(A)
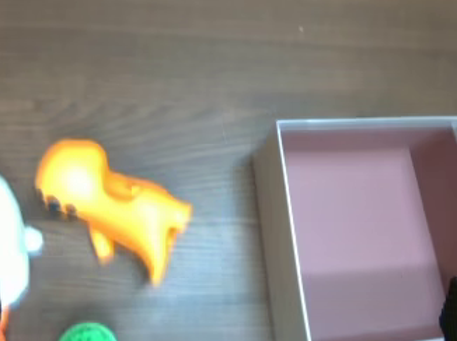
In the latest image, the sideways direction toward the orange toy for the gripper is left.
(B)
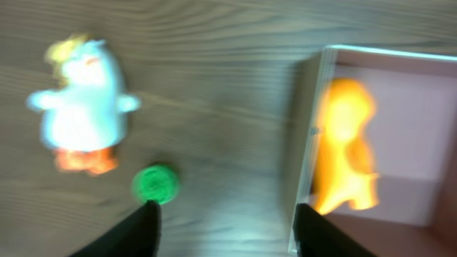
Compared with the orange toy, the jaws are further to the left in the image.
